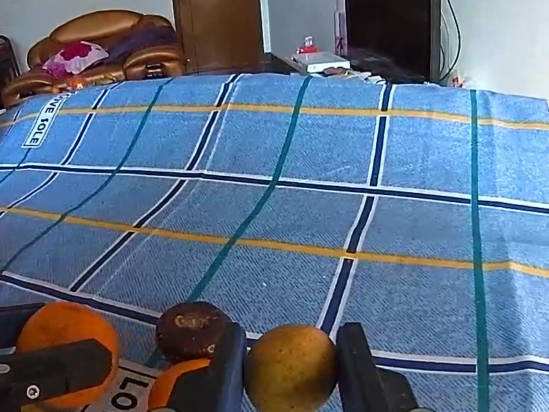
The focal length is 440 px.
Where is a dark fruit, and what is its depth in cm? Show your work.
Position in the image: (191, 330)
Edges: (154, 338), (229, 324)
Span in the image = √((229 - 154)² + (338 - 324)²) = 76 px
Physical span ≈ 3.5 cm
Depth = focal length · physical span / span in the image = 440 · 3.5 / 76 = 20.3 cm
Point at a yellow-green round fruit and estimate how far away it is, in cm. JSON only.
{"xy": [291, 371], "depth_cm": 10.6}
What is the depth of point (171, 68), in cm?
315.0
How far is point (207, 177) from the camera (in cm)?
35.8
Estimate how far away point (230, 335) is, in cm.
11.2
